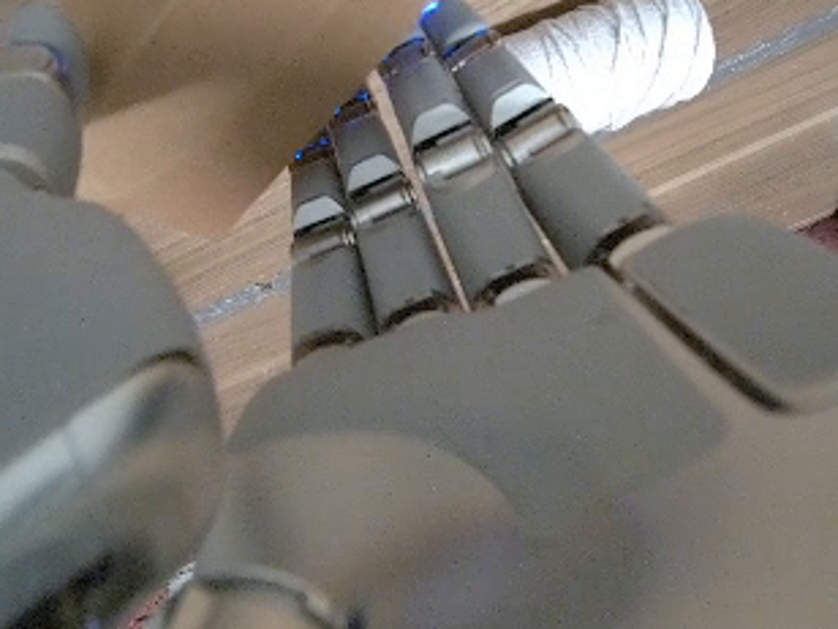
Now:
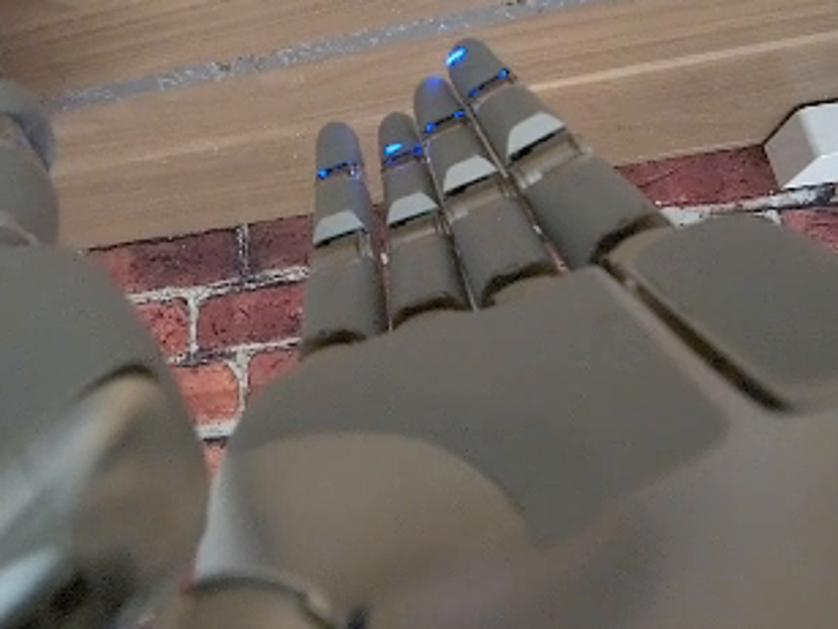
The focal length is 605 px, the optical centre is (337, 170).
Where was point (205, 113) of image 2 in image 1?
[249, 337]
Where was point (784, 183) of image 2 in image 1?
out of view
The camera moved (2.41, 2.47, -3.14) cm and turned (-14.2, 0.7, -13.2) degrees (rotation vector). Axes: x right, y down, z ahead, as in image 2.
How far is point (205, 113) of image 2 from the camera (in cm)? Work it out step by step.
In image 1: (249, 337)
Lens distortion: small, but non-square pixels can throw off triangulation
Depth ≈ 46.1 cm
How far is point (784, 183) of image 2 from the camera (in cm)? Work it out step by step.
In image 1: out of view, so can't triangulate
Depth ≈ 55.4 cm
